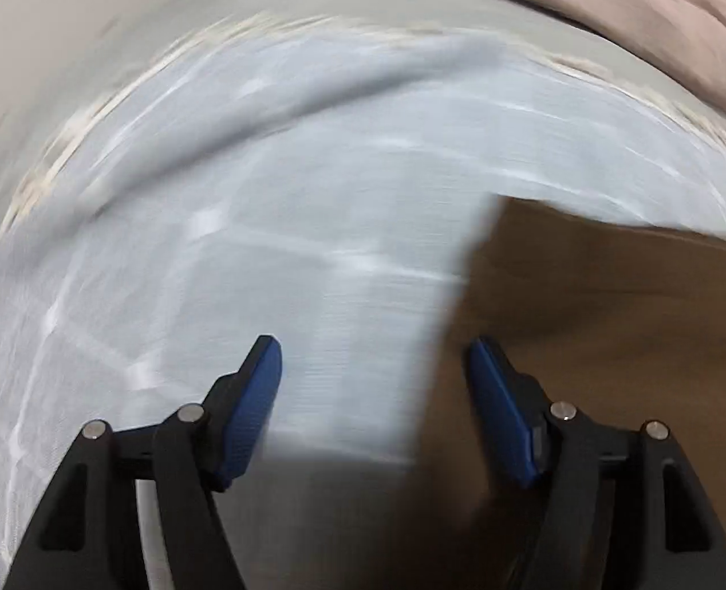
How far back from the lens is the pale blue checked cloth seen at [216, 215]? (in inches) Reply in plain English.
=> The estimated depth of the pale blue checked cloth seen at [216, 215] from the camera is 5.1 in.
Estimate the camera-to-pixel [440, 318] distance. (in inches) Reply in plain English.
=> Pixel [440, 318] lies at roughly 4.5 in from the camera.
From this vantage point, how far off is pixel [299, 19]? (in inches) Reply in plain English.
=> The camera is separated from pixel [299, 19] by 8.4 in.
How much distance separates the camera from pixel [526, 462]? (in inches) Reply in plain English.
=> From the lens, pixel [526, 462] is about 2.6 in away.
